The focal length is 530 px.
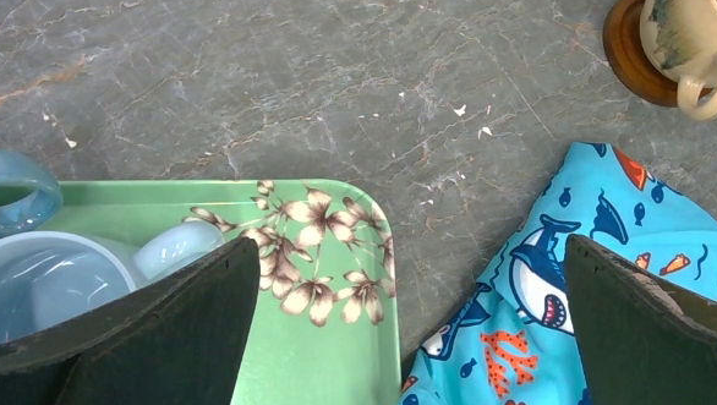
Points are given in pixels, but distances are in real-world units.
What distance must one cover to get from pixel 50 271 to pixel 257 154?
0.455 feet

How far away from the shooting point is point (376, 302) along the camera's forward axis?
352mm

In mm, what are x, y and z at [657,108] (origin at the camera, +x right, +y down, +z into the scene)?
(248, -78, 412)

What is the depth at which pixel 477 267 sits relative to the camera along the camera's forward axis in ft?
1.21

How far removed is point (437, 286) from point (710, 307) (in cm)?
27.9

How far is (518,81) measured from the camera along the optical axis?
404 millimetres

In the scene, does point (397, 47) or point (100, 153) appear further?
point (397, 47)

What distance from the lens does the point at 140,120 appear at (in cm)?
37.0

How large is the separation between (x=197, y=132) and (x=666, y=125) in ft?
1.20

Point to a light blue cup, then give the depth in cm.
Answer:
(11,291), 30.8 cm

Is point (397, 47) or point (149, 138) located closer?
point (149, 138)

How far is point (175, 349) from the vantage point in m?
0.10

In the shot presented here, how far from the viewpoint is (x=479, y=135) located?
0.39 m

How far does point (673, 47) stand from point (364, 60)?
0.23 metres

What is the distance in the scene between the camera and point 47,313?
1.078ft

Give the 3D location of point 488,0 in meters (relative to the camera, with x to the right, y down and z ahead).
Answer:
(0.107, -0.166, 0.418)

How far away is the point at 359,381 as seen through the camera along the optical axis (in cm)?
34.1

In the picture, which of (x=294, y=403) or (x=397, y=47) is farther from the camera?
(x=397, y=47)
